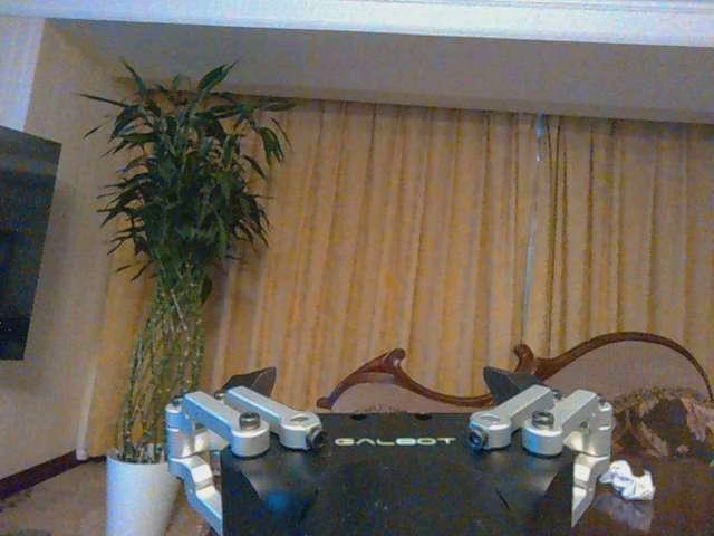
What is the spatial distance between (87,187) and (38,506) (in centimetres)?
161.4

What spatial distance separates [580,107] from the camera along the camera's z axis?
2431mm

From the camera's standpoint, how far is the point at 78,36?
7.113 feet

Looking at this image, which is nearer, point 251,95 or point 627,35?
point 627,35

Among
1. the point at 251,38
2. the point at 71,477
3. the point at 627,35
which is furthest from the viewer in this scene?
the point at 71,477

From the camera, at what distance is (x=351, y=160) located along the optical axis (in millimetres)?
2666

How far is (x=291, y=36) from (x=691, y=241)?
7.976 feet

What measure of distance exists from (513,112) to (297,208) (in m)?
1.423

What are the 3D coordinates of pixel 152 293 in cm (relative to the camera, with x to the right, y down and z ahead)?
(-121.2, 11.4, 256.7)

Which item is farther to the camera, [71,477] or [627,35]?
[71,477]

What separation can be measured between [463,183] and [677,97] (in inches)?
44.47

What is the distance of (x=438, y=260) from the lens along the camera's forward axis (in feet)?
8.368

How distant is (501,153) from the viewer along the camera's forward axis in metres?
2.601

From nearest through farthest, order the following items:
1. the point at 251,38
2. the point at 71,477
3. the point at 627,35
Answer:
the point at 627,35 → the point at 251,38 → the point at 71,477

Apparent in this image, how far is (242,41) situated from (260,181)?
79.3 cm

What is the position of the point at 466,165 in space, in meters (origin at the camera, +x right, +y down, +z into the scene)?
(0.645, -0.642, 2.606)

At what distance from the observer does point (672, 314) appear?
2.435 metres

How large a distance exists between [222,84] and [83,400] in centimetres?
201.1

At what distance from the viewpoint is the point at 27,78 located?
6.601ft

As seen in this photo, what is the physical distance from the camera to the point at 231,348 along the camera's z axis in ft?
8.439

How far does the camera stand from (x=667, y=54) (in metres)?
1.862

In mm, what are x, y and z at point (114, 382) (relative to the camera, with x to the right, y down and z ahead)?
(-1445, 643, 2578)

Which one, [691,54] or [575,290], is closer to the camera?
[691,54]
